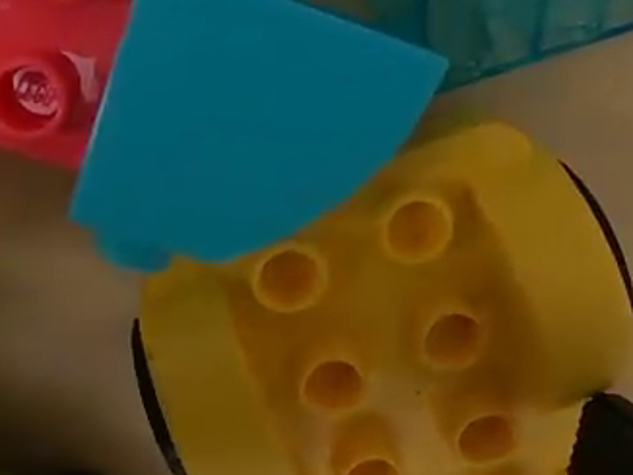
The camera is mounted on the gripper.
Q: I'd like the distance from the camera to the spot at pixel x=579, y=280. Measure in cm.
A: About 10.2 centimeters
Q: In the actual world, the spot at pixel x=232, y=22 is how far from the spot at pixel x=579, y=280? Measure in cm.
A: About 5.7 centimeters
Q: Range to the spot at pixel x=472, y=159? Measure in cm.
A: About 10.2 centimeters
Q: The spot at pixel x=465, y=175 is how far from the camera? Measure in cm.
A: About 10.1 centimeters
Q: Estimate the camera's range to the spot at pixel x=536, y=16. Measure in cm.
A: About 9.7 centimeters
Q: Can you tell me whether the spot at pixel x=212, y=10 or the spot at pixel x=177, y=404 is closer to the camera?
A: The spot at pixel x=212, y=10
